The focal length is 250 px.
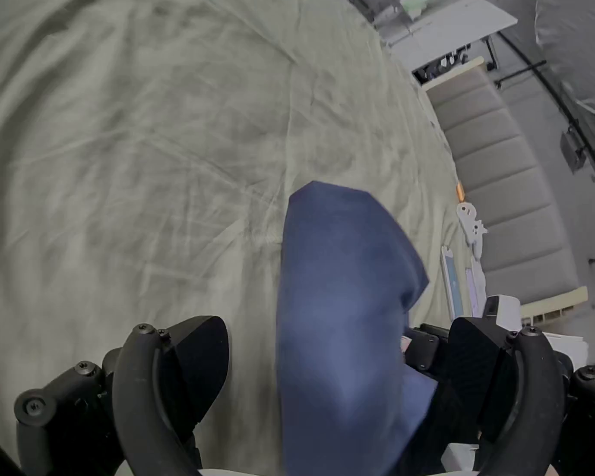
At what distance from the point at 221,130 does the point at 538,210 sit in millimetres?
968

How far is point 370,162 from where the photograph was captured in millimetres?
291

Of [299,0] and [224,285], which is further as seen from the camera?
[299,0]

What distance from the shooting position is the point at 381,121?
0.368 meters

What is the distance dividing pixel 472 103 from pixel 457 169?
34.4cm

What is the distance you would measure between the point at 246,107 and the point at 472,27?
3229mm

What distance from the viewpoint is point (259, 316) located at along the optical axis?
137 millimetres

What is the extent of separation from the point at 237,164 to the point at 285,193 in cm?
4.1

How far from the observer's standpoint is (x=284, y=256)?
0.523 ft

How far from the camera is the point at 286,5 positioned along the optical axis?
0.830 ft

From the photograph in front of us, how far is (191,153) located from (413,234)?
1.021 ft

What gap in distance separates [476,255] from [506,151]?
0.449m

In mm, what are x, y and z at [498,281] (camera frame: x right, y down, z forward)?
(675, 176, 649)

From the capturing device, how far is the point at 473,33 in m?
1.498

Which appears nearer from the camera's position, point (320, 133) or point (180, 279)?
point (180, 279)

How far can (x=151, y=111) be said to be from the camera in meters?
0.114

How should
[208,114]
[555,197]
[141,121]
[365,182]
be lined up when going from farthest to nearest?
[555,197]
[365,182]
[208,114]
[141,121]

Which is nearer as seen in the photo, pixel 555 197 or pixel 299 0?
pixel 299 0

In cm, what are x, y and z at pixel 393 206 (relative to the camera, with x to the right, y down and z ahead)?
(12.5, -4.0, 30.5)

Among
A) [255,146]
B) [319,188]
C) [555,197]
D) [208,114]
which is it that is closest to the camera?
[208,114]

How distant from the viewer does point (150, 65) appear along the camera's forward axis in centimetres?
11.4

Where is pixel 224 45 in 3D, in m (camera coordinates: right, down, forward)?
(-0.070, -0.157, 0.160)

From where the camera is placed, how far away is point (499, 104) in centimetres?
68.2
